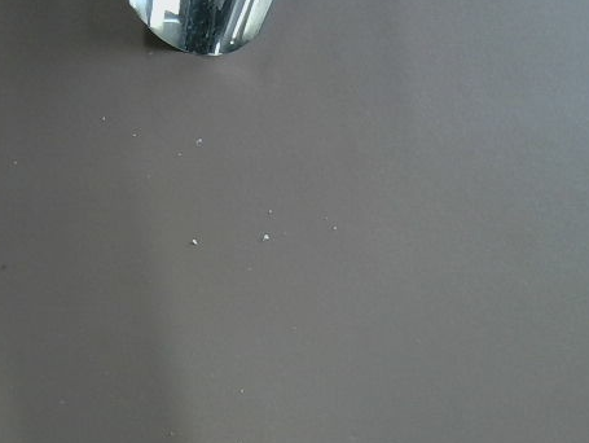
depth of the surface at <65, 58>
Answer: About 315 millimetres.
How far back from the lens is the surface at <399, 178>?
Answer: About 333 millimetres.
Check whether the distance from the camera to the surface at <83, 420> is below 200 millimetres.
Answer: No.
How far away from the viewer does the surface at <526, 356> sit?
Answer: About 345 millimetres.
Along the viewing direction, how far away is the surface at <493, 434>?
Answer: About 347 millimetres.
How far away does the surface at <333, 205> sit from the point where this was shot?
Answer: About 331 millimetres.
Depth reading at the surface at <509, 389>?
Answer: About 345 millimetres.
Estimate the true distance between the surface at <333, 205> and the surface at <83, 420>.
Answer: About 184 millimetres.
